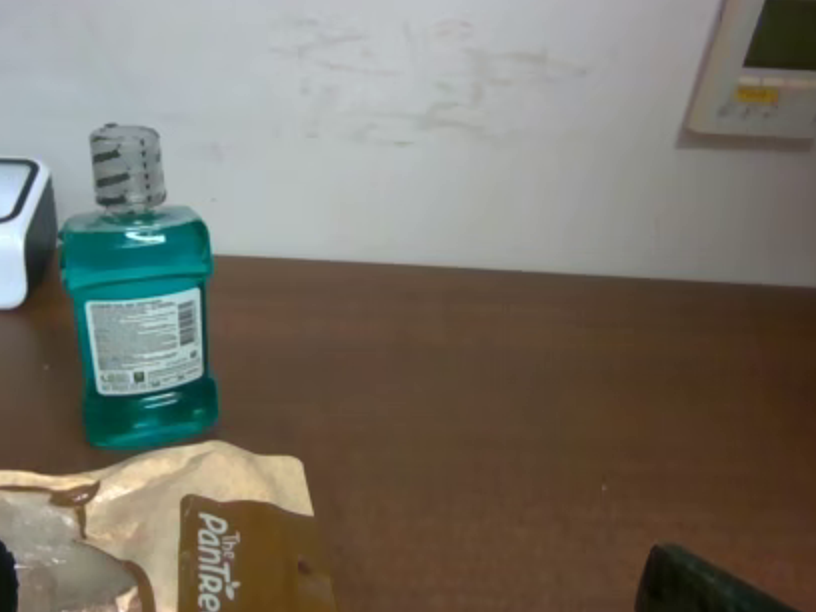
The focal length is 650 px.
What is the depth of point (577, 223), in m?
0.625
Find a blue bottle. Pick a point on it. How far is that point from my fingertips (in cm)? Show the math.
Where the fingertips would meet: pixel (322, 574), depth ≈ 9.5 cm
Blue bottle: pixel (137, 245), depth ≈ 31.6 cm
Ahead = object depth - fingertip depth = 31.6 - 9.5 = 22.1 cm
Right of the fingertips ≈ -9.1 cm
Down from the fingertips ≈ -7.9 cm
Straight-line distance = √(ahead² + right² + down²) = √(22.1² + (-9.1)² + (-7.9)²) = 25.2 cm
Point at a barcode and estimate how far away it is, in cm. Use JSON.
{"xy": [185, 307], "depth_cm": 34.4}
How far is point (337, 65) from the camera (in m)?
0.553
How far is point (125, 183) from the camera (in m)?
0.302
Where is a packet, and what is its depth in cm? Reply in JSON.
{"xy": [177, 589], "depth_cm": 25.7}
